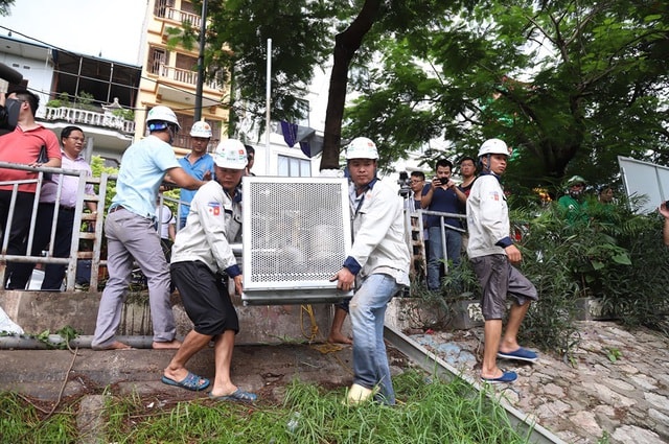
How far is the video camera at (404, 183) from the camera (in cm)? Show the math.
Endpoints: (402, 171), (405, 198)
Physical size ≈ 39.3 cm
Apparent size = √((405 - 402)² + (198 - 171)²) = 27 px
Focal length ≈ 440 px
Distance = focal length × physical size / apparent size = 440 × 39.3 / 27 = 640.4 cm
